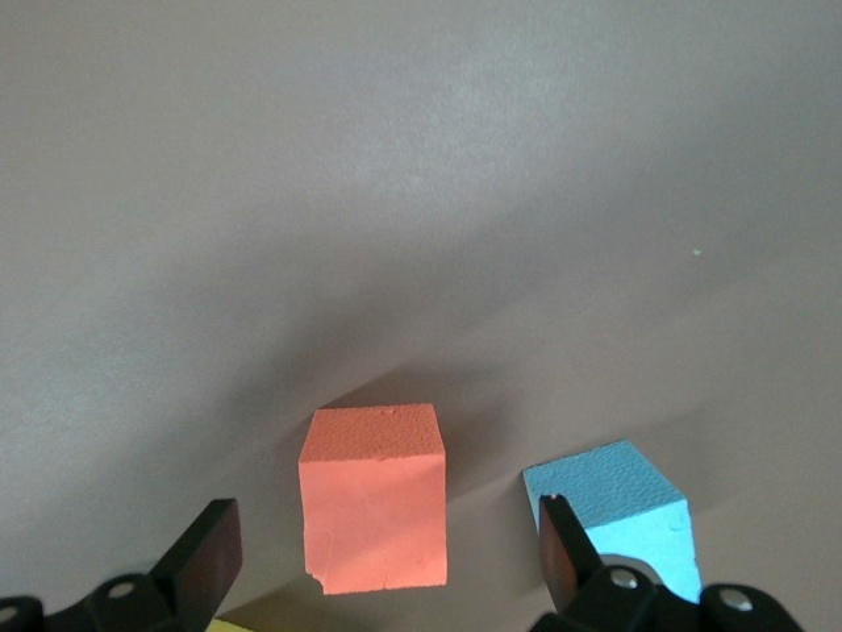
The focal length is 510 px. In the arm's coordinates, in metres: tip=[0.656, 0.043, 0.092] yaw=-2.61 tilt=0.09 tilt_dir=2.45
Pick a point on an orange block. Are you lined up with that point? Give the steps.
Orange block: pixel (375, 500)
Where the gripper would land: (393, 437)
Error right in the image ≈ -0.006 m
Error up in the image ≈ -0.021 m
Image right, in the arm's axes = (cos(yaw), sin(yaw)) = (cos(-2.61), sin(-2.61)) = (-0.862, -0.507)
Image up, in the arm's axes = (-sin(yaw), cos(yaw)) = (0.507, -0.862)
Move = error right × image right + error up × image up = -0.006 × (-0.862, -0.507) + (-0.021) × (0.507, -0.862) = (-0.005, 0.021) m
Goal = tip + move = (0.656, 0.043) + (-0.005, 0.021) = (0.651, 0.064) m
Length of the move = √((-0.005)² + 0.021²) = 0.022 m
Lined up (within 0.02 m)? 0.022 ≥ 0.02, so no
